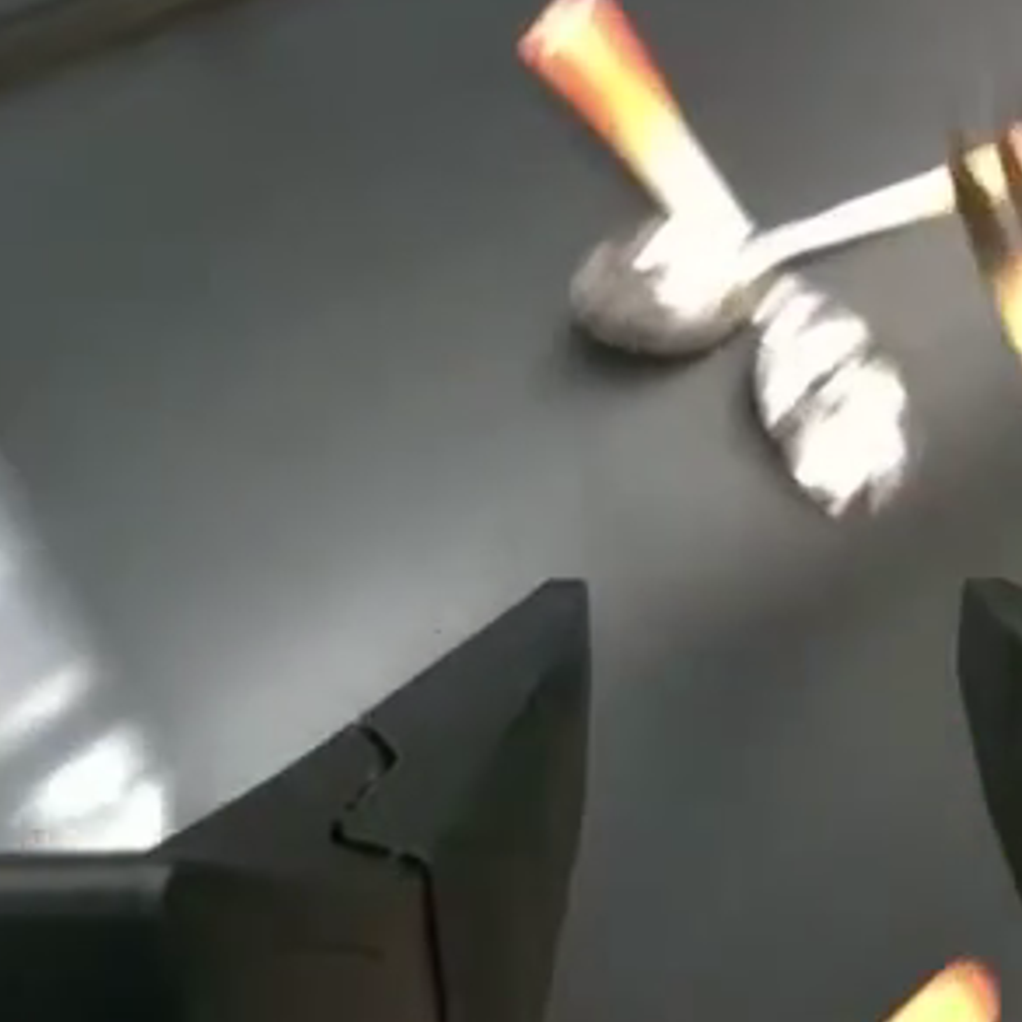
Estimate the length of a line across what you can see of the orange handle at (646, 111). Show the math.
True size ≈ 10.0 cm
Edges: (551, 9), (746, 219)
Apparent size = √((746 − 551)² + (219 − 9)²) = 287 px
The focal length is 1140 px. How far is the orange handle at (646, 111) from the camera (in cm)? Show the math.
Depth = focal length × true size / apparent size = 1140 × 10.0 / 287 = 39.7 cm
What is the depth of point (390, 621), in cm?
30.1
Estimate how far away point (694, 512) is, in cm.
33.4
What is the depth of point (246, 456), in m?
0.308
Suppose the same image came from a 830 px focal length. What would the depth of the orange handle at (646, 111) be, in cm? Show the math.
Depth = focal length × true size / apparent size = 830 × 10.0 / 287 = 28.9 cm
